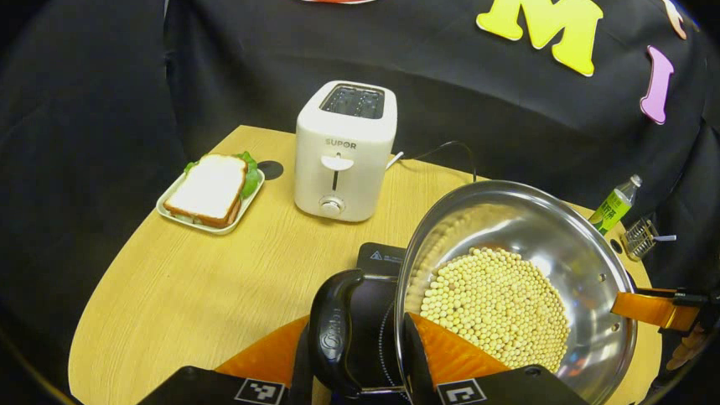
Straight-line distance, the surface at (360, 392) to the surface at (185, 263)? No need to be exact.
Approx. 11in
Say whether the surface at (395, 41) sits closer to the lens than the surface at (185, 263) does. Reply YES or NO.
NO
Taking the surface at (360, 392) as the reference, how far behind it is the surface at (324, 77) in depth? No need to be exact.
Approx. 17in
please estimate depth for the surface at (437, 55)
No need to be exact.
Approx. 18in
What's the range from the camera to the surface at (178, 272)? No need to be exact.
Approx. 10in
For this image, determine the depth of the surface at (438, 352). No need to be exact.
Approx. 4in
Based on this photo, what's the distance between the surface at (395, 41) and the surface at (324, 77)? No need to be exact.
Approx. 7in
